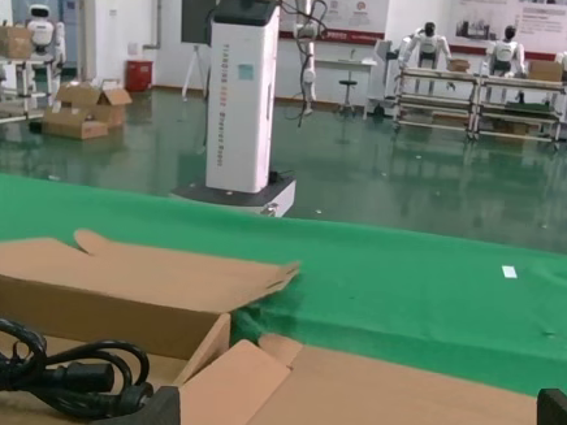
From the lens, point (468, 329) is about 54 cm away.
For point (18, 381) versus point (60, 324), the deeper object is point (60, 324).
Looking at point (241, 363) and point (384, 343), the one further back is point (384, 343).
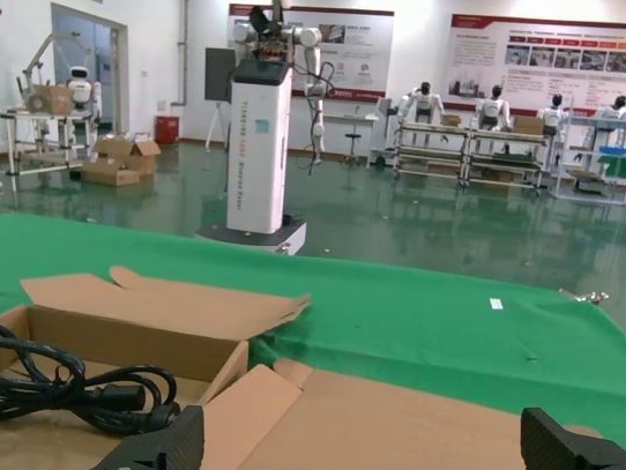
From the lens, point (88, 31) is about 573 cm away.
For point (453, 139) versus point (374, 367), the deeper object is point (453, 139).
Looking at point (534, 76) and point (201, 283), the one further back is point (534, 76).
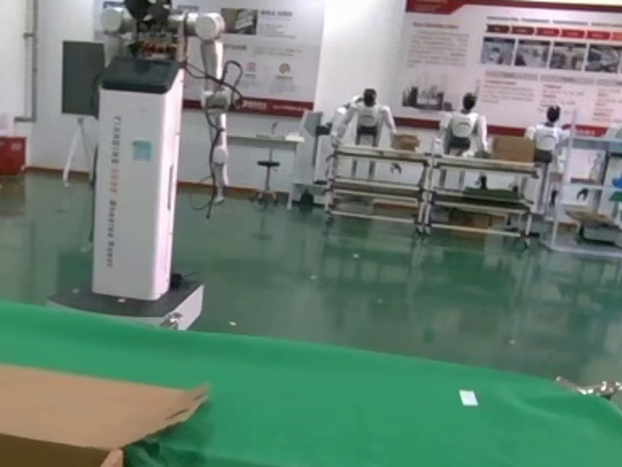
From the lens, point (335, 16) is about 655 cm away.
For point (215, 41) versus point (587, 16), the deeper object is point (587, 16).
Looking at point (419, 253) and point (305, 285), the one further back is point (419, 253).
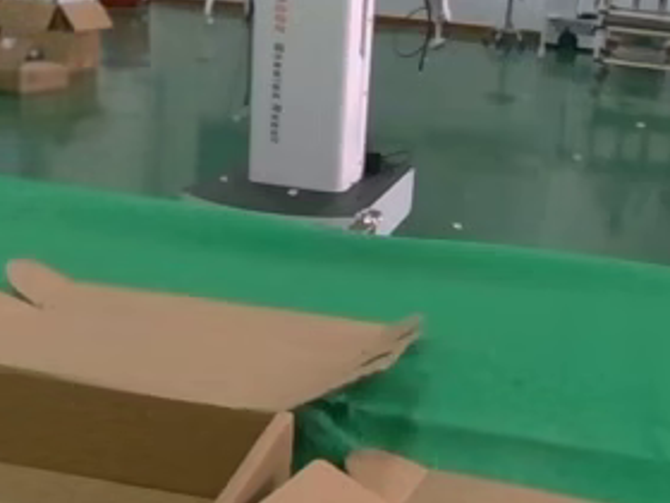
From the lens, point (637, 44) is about 593 cm away.
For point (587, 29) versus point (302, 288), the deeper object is point (587, 29).
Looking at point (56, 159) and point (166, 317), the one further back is point (56, 159).
